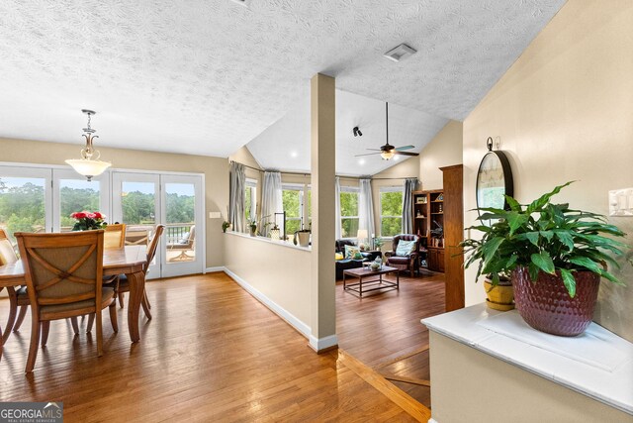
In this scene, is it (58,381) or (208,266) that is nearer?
(58,381)

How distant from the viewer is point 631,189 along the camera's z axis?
1135 millimetres

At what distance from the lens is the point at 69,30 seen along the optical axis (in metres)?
1.84

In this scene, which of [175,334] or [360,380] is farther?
[175,334]

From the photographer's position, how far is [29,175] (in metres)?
4.32

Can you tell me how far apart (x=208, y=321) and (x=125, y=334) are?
795mm

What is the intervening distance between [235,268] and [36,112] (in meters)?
3.40

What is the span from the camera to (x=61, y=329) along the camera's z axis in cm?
295

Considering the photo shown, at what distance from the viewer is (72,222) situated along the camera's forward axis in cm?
457

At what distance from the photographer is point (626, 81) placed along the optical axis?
1.18 m

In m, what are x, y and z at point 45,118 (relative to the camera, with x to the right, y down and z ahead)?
(-3.41, -1.17, 3.46)

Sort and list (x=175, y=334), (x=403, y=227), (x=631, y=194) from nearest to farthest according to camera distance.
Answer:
(x=631, y=194) < (x=175, y=334) < (x=403, y=227)

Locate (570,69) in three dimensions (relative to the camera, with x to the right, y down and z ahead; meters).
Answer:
(1.42, -0.79, 1.54)

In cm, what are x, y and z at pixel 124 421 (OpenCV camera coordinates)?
(-114, 125, 163)

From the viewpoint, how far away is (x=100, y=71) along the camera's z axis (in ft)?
7.82

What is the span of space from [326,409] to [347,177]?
22.7 feet

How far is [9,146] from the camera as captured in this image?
167 inches

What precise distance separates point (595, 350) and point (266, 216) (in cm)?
623

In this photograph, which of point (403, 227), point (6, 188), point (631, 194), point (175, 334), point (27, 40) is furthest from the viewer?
point (403, 227)

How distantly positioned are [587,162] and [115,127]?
195 inches

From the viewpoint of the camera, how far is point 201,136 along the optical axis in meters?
4.35

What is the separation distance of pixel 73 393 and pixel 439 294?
15.0 ft

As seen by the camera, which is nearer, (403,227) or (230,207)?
(230,207)
